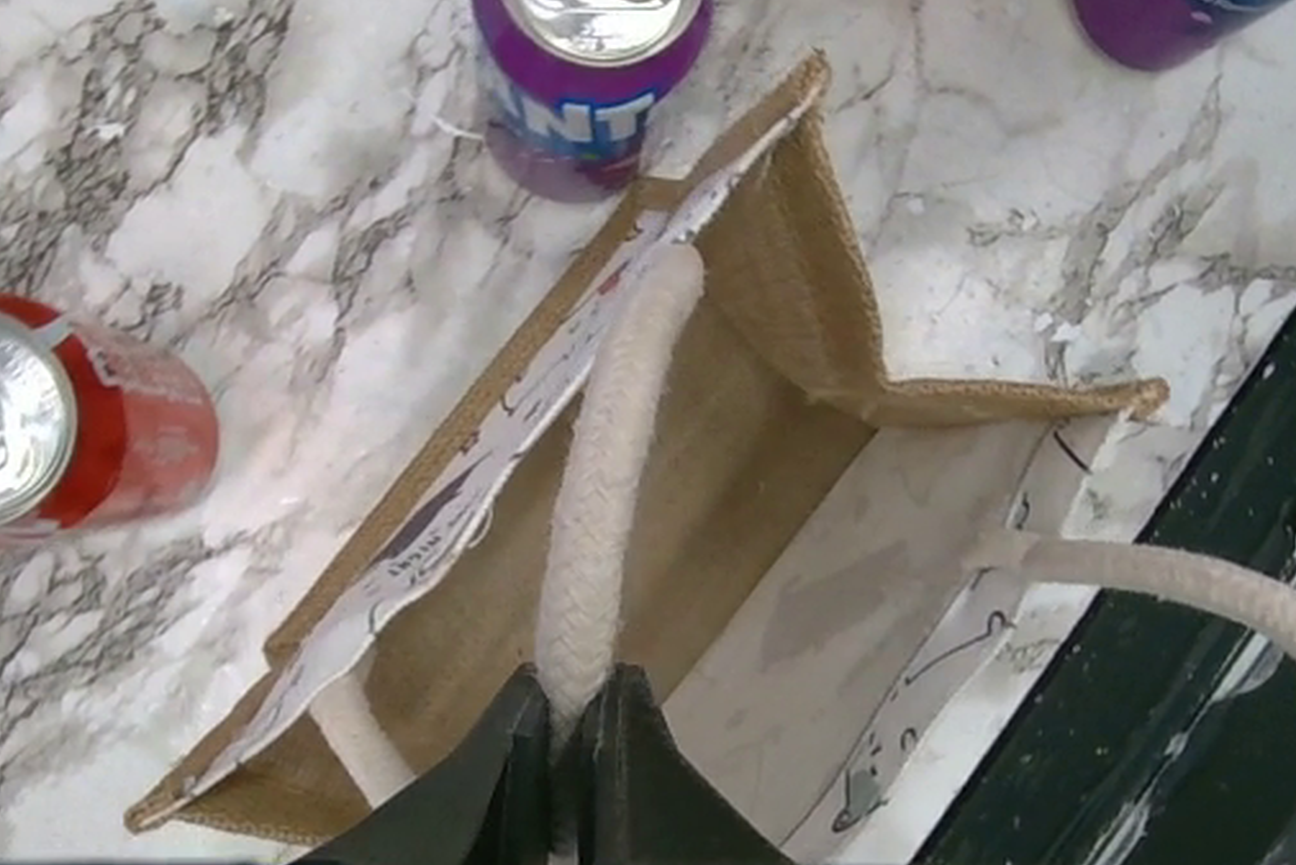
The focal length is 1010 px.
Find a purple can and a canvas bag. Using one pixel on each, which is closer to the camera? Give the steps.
Purple can: pixel (596, 21), depth: about 25.0 cm
Canvas bag: pixel (784, 388), depth: about 37.0 cm
Depths: 25.0 < 37.0
Closer to the camera: purple can
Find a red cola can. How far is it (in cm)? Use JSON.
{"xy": [3, 419], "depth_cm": 24.0}
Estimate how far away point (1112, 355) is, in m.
0.393
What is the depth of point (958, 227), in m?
0.381
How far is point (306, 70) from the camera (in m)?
0.349
